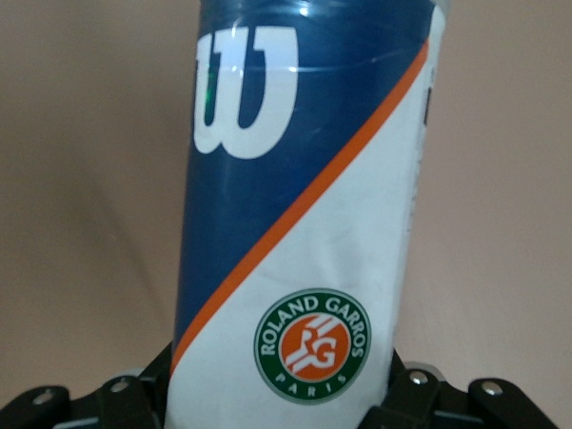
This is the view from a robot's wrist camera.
The gripper-frame vertical offset from the gripper line to the can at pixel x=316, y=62 comes out to 10.1 cm up.
The lateral move that lines the hand up with the can is 1.2 cm to the right.
Looking through the camera, the can is about 8.7 cm away.
